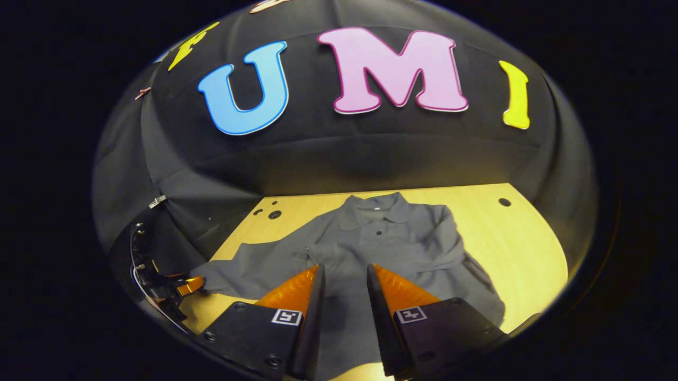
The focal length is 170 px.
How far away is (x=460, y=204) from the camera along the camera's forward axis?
1.455 feet

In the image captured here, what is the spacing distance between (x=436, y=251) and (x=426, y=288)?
8.9 cm

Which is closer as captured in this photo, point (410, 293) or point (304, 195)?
point (410, 293)

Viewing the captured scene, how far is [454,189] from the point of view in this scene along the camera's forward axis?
513 mm

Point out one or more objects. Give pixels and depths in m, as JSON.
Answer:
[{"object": "garment", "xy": [371, 248], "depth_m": 0.376}]

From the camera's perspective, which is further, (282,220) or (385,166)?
(282,220)

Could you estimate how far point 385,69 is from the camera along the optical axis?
27.1 centimetres

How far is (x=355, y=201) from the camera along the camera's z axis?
539 millimetres

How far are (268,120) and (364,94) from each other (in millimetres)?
255

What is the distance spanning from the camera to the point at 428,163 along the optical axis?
1.515ft

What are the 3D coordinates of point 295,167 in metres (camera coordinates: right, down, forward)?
(-0.142, -0.101, 0.529)

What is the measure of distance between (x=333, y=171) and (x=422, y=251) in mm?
369

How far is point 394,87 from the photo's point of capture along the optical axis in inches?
11.93

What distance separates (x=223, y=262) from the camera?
356mm

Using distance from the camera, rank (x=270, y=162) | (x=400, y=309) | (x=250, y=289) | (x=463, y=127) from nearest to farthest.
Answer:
1. (x=400, y=309)
2. (x=250, y=289)
3. (x=463, y=127)
4. (x=270, y=162)

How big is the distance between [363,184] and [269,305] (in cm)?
52.0

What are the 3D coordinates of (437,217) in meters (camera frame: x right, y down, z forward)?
(0.269, 0.069, 0.409)

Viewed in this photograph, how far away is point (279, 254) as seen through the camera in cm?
39.0
